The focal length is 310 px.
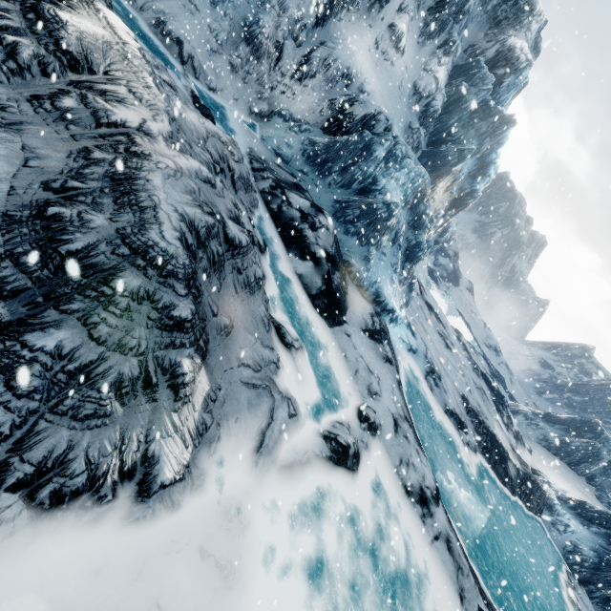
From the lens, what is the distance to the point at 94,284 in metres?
3.61

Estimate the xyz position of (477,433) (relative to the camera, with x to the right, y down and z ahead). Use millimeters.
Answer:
(10188, 7592, 18062)

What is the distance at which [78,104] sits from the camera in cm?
463

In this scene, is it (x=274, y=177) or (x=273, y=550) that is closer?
(x=273, y=550)

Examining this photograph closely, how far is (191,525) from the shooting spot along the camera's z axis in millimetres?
4109

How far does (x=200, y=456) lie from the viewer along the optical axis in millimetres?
4527

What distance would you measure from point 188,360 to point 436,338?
22.3 m

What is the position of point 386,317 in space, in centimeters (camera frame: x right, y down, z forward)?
(400, 59, 1513)

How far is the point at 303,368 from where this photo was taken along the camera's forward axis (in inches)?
309

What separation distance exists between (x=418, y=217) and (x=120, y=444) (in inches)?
737

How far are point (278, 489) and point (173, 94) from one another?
32.1 ft

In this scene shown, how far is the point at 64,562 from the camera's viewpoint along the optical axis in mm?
3133

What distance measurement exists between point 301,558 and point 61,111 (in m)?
8.13

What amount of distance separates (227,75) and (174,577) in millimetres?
16474

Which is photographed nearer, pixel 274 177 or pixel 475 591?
pixel 475 591

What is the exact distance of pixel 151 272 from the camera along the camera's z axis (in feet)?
13.1

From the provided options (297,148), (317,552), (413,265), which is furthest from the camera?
(413,265)

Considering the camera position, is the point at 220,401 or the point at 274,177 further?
the point at 274,177

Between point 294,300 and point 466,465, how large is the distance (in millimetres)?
12370

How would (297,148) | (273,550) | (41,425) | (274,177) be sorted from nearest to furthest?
(41,425) < (273,550) < (274,177) < (297,148)

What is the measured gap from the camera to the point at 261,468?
5.31 meters

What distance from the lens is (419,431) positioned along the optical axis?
492 inches

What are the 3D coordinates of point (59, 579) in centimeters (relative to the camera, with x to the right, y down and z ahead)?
(-244, 272, 303)
